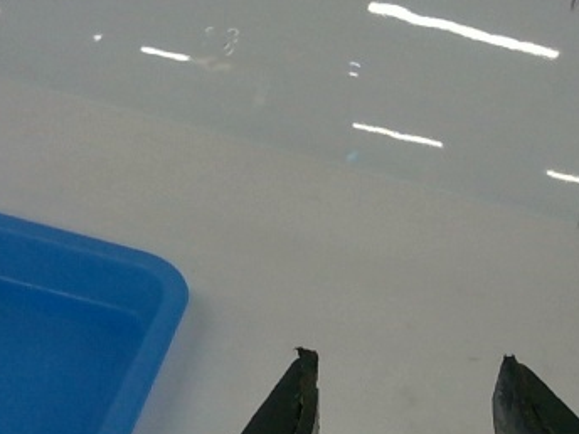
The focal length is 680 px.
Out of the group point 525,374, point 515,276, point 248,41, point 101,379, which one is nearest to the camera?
point 525,374

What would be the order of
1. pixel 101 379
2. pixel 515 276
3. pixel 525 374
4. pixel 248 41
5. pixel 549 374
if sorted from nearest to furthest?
pixel 525 374, pixel 101 379, pixel 549 374, pixel 515 276, pixel 248 41

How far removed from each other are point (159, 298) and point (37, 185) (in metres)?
0.164

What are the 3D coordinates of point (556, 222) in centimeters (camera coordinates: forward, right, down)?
(60.7, 24.6, 0.6)

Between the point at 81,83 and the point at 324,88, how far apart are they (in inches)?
8.44

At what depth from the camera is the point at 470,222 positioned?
574 millimetres

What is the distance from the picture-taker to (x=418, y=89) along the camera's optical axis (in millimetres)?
601

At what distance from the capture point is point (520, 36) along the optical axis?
1.935 feet

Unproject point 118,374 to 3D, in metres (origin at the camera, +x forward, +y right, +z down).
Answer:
(0.371, -0.091, 0.085)

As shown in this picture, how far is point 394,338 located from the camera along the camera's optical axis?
44.1cm

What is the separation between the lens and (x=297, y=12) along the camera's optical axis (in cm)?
59.3

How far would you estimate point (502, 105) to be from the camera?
1.971ft

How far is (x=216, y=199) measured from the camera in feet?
1.724

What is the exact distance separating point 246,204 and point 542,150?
28.1 cm

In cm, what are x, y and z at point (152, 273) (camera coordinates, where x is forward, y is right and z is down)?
(39.7, -7.8, 3.3)

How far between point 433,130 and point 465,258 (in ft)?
0.447

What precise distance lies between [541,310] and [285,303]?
0.198 meters

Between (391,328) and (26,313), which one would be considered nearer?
(26,313)

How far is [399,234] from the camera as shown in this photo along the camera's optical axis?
1.764 feet

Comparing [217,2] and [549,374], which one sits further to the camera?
[217,2]

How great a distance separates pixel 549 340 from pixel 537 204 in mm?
182

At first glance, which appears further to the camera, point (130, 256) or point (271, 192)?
point (271, 192)

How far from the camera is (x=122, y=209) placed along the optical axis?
1.614 ft
